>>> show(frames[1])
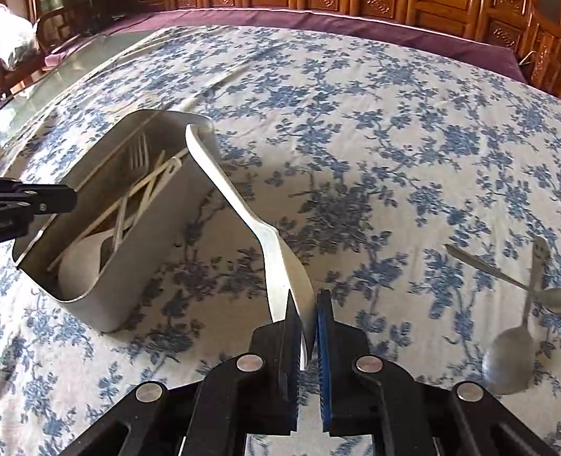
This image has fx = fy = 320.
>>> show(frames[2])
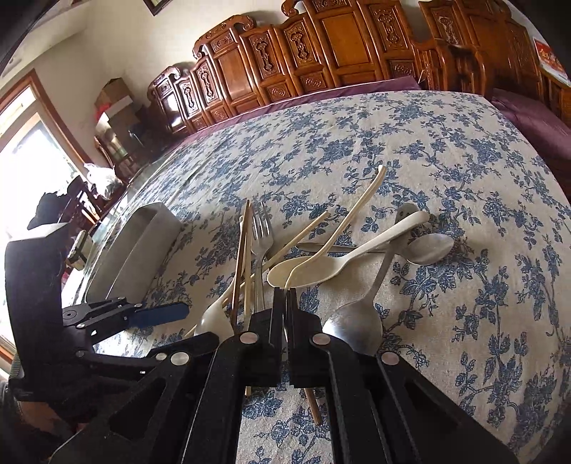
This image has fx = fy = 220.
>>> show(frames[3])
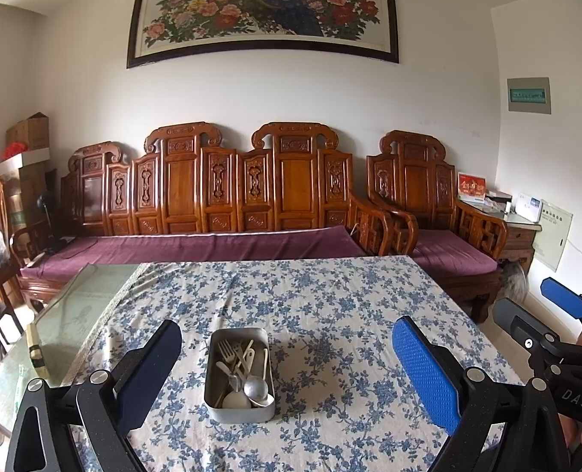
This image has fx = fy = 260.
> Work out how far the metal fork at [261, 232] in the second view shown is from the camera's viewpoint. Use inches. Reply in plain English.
Maybe 9.6 inches.
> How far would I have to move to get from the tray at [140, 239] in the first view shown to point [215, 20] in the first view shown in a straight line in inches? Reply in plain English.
45.8 inches or so.
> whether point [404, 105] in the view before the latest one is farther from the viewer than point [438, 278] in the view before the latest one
yes
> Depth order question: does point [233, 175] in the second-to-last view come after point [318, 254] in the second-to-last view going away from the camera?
yes
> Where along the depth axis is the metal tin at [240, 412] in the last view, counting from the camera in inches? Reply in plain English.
13.8 inches.
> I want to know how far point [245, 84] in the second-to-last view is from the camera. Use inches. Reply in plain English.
I'd estimate 42.6 inches.
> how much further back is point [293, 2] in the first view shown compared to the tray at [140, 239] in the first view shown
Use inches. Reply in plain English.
Just about 33.8 inches.
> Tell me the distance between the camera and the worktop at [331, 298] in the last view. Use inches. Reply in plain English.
Maybe 29.2 inches.
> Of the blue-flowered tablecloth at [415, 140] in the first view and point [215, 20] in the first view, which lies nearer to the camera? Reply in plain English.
The blue-flowered tablecloth at [415, 140] in the first view is in front.
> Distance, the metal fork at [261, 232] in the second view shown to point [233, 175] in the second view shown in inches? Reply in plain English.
Roughly 7.2 inches.
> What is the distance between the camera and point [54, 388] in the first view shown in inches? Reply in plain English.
About 7.3 inches.
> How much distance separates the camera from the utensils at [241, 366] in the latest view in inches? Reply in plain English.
It's 19.4 inches away.
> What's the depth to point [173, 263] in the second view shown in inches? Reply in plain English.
Roughly 11.2 inches from the viewpoint.
